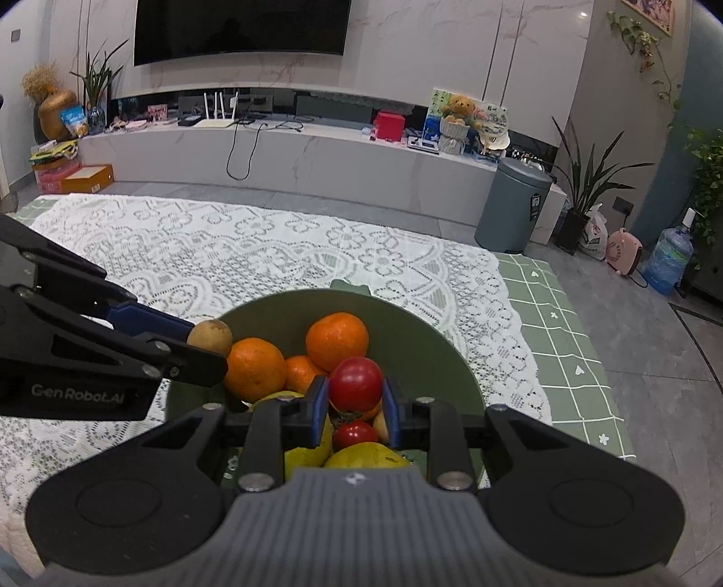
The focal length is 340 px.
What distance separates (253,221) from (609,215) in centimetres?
213.3

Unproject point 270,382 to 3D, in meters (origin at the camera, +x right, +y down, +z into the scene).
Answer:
(-0.059, 0.053, 0.223)

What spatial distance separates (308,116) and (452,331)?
1.658 meters

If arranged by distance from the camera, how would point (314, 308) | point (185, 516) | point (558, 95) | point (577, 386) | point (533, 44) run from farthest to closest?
point (558, 95) → point (533, 44) → point (577, 386) → point (314, 308) → point (185, 516)

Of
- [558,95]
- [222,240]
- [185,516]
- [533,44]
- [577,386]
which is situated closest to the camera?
[185,516]

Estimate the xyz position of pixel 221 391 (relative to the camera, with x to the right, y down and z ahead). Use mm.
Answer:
(-98, 63, 227)

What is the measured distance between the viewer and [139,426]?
227 millimetres

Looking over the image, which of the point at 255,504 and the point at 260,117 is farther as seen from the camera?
the point at 260,117

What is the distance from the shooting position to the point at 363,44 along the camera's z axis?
1.277 metres

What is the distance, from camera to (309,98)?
1532mm

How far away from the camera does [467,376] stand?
0.219 metres

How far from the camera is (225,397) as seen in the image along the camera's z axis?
0.231 meters

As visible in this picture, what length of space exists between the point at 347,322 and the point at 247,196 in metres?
1.454

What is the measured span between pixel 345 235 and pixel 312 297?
0.254 m

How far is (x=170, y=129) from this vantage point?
138.6cm

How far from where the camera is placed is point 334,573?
3.4 cm

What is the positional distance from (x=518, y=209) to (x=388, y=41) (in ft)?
3.302

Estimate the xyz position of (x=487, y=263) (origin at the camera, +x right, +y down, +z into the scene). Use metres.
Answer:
(0.202, -0.064, 0.494)

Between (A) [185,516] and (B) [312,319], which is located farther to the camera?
(B) [312,319]

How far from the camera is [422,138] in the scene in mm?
1537

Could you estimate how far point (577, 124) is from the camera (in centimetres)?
134.8

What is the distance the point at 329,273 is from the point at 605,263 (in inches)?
74.82

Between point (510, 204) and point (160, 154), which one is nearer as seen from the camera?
point (510, 204)
